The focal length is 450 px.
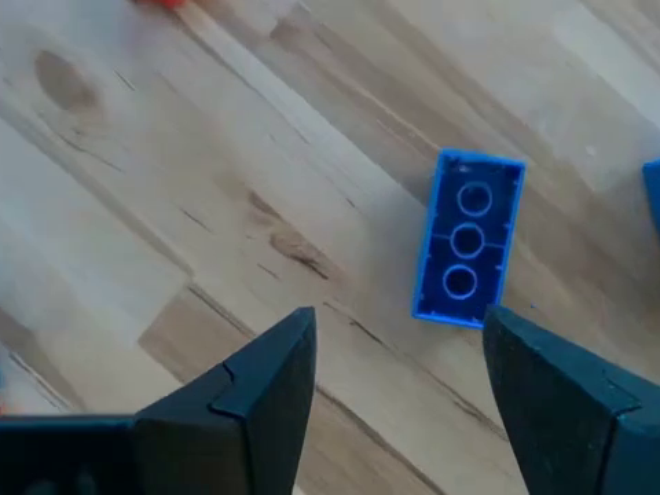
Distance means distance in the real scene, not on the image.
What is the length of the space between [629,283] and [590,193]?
4.2 centimetres

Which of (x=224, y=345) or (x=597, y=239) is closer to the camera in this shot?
(x=597, y=239)

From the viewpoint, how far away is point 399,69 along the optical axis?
7.32 inches

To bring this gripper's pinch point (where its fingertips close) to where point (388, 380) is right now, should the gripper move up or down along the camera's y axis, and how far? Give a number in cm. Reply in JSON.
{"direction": "down", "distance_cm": 4.0}

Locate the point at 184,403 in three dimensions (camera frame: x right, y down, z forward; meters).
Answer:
(-0.020, 0.021, 0.063)

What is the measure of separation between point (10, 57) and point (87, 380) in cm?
15.0

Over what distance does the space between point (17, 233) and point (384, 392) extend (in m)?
0.18

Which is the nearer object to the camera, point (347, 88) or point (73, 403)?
point (347, 88)

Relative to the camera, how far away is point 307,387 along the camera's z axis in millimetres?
93

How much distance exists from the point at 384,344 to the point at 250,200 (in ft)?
0.28

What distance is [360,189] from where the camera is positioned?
192mm

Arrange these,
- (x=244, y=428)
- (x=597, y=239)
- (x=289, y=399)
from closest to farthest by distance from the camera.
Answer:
(x=244, y=428) < (x=289, y=399) < (x=597, y=239)

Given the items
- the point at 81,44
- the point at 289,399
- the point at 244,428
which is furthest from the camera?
the point at 81,44

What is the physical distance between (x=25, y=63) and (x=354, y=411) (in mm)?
214

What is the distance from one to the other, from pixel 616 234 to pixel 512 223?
56 millimetres

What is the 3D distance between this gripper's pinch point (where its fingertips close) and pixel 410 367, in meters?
0.09

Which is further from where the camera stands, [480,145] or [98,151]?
[98,151]

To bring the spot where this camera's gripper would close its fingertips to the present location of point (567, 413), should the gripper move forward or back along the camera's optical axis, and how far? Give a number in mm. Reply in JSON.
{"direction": "back", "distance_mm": 40}

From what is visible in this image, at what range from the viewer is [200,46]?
0.645ft

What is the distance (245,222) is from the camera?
199 mm

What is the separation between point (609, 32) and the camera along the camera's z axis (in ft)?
0.57

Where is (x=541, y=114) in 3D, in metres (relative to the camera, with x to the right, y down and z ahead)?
(0.089, -0.056, 0.179)

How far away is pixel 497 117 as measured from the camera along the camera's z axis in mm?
182

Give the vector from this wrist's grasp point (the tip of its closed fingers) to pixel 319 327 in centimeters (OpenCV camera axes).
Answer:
(-2.3, 1.7, 9.0)

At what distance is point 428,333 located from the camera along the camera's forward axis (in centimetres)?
19.2

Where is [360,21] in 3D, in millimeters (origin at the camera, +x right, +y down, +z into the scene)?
(13, -96, 187)

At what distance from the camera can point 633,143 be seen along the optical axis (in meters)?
0.17
